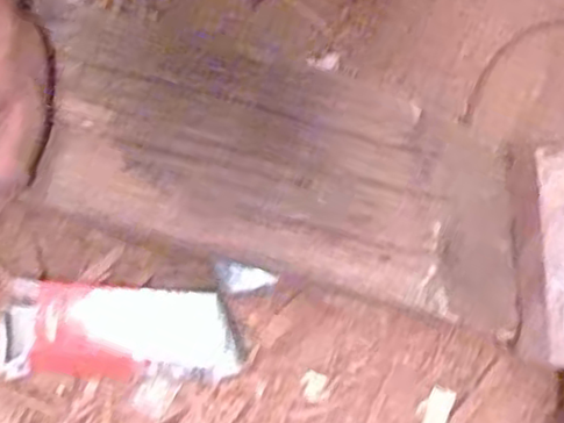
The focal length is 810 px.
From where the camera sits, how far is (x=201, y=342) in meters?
0.457

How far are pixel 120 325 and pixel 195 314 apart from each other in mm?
43

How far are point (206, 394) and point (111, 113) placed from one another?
0.173 m

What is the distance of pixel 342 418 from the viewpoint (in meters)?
0.477

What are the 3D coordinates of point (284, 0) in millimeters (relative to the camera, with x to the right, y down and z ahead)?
(1, -133, 501)

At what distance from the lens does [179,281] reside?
46.9 centimetres

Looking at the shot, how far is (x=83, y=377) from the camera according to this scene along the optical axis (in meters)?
0.473

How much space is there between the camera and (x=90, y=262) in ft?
1.564

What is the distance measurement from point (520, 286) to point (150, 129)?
22.4cm

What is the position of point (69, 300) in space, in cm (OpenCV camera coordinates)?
(-12.1, 5.0, 45.3)

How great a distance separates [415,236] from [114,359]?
18.2 centimetres

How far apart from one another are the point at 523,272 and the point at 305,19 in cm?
19.7

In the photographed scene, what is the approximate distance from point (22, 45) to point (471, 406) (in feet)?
1.043

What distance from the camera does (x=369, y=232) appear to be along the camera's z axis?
1.329 ft

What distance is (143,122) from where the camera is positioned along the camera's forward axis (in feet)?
1.361

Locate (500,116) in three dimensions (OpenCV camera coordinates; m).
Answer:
(0.131, -0.058, 0.498)

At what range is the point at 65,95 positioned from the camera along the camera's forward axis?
41.2cm

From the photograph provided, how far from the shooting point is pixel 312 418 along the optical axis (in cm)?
47.4
